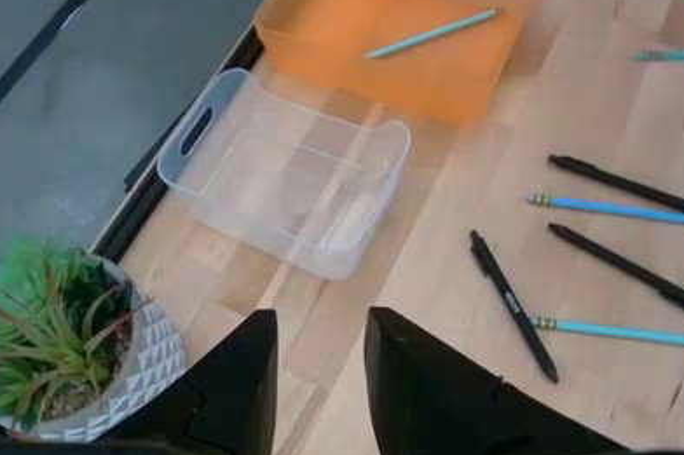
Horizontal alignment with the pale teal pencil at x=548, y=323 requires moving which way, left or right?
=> right
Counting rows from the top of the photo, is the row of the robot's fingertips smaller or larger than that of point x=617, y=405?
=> smaller
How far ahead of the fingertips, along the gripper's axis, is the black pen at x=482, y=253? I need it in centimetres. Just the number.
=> 37.1
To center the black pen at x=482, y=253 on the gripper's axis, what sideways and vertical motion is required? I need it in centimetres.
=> right by 17.8; down by 12.8
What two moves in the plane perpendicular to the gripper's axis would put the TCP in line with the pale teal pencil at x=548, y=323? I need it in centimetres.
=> right by 22.4; down by 17.2
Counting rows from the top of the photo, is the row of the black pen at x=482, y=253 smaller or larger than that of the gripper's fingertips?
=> smaller
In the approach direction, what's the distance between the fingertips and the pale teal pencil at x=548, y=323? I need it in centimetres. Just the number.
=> 32.3
